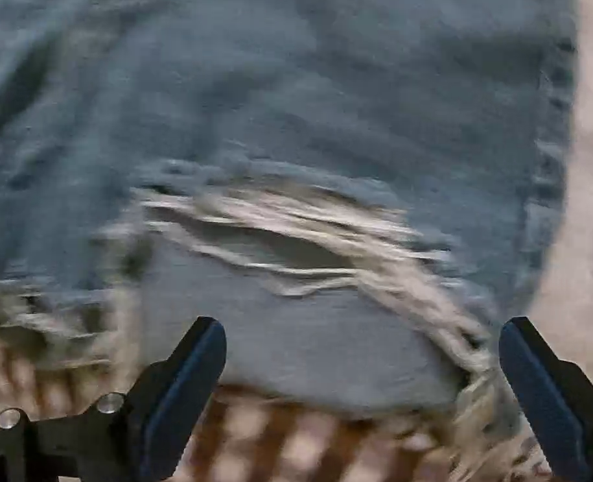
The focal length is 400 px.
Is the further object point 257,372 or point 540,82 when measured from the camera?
point 257,372

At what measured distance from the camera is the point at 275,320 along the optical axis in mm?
158

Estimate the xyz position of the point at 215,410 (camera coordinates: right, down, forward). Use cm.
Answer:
(-4.0, 8.0, 17.4)

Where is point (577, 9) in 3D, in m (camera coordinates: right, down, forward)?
(0.117, -0.099, 0.117)

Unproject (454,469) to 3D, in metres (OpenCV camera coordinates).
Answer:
(0.072, 0.114, 0.160)

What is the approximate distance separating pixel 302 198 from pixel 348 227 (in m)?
0.020

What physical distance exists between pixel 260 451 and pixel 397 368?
0.080 meters

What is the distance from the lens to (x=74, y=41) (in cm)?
16.0

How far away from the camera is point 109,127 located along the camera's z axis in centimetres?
15.9

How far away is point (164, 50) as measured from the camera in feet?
0.490

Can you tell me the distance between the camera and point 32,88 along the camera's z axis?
6.57 inches

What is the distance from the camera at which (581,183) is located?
13.0cm

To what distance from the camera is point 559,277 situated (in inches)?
5.44

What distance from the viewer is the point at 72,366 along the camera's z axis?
187 mm

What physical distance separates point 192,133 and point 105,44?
0.231 ft

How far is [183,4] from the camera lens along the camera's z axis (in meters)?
0.146

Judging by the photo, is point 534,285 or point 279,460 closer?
point 534,285

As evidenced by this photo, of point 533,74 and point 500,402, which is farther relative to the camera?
point 500,402

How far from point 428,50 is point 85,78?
0.509 feet

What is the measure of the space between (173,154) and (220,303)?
2.50 inches

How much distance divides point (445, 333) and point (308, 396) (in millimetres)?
64
